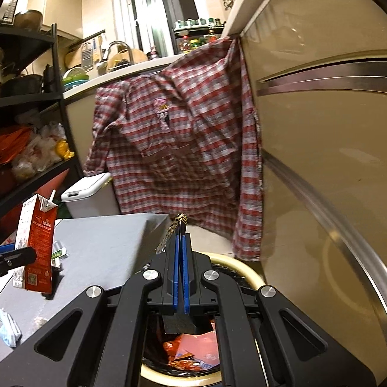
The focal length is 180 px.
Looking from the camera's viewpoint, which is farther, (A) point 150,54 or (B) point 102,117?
(A) point 150,54

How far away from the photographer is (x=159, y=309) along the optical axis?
0.064 m

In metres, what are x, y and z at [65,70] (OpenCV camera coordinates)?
(-1.073, -1.075, 1.007)

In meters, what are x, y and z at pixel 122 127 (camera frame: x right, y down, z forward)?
(-0.316, -0.302, 0.747)

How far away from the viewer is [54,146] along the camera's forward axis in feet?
2.427

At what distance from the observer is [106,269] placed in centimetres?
31.9

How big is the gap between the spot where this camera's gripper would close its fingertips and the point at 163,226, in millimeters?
443

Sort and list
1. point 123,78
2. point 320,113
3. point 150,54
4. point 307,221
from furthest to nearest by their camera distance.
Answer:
point 150,54
point 123,78
point 307,221
point 320,113

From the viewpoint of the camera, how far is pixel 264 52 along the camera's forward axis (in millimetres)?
269

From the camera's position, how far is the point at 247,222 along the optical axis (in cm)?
53.2

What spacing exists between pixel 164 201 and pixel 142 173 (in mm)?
179

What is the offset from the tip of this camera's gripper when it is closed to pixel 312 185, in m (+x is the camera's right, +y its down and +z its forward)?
(0.184, -0.050, 0.099)

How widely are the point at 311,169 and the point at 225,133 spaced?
12.51 inches

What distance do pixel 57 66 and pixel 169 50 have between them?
882 millimetres

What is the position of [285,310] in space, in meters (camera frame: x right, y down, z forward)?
(0.037, 0.045, 0.054)

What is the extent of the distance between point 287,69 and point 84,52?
1631 millimetres

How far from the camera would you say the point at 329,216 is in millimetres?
188

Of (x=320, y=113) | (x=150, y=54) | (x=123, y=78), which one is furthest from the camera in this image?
(x=150, y=54)

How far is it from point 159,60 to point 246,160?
0.584m

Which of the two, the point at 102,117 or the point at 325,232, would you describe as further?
the point at 102,117

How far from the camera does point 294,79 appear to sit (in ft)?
0.681

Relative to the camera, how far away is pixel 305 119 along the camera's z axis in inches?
8.34

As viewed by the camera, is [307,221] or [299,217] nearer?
[307,221]

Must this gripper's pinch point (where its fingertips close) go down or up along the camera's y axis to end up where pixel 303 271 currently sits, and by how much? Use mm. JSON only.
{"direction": "down", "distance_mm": 96}

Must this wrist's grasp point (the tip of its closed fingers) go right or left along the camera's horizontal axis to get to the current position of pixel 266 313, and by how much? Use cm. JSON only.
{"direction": "right", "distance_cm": 3.7}

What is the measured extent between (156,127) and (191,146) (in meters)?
0.228

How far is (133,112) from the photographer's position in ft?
2.436
